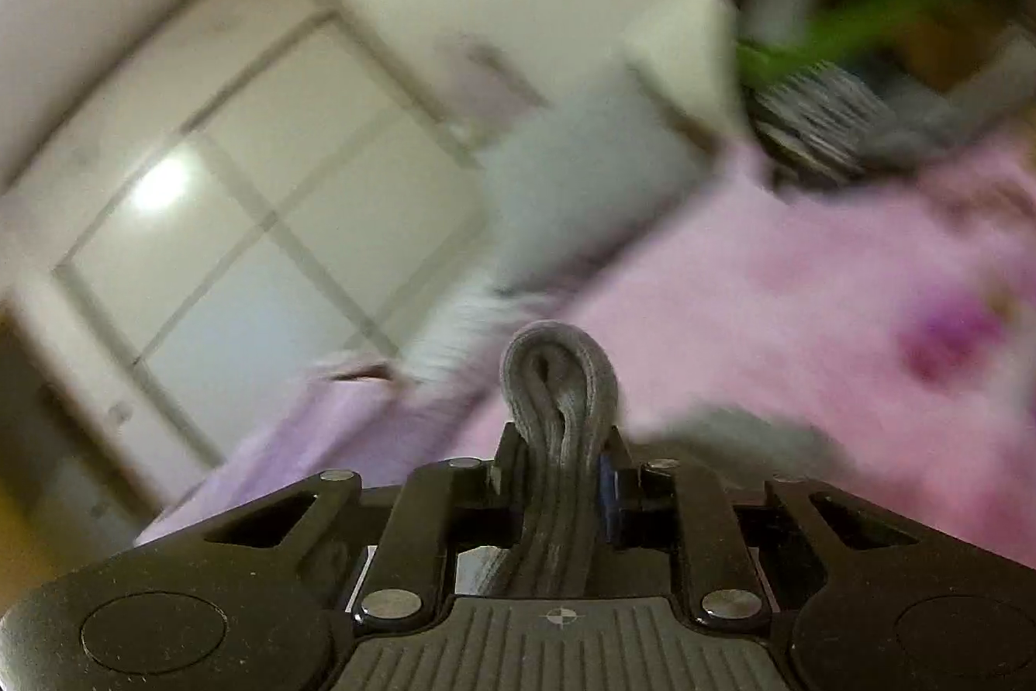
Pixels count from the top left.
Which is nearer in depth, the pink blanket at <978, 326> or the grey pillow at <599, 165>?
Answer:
The pink blanket.
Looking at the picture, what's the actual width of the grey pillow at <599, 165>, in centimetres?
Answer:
34.2 centimetres.
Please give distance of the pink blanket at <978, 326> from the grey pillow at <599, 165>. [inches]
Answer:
29.3 inches.
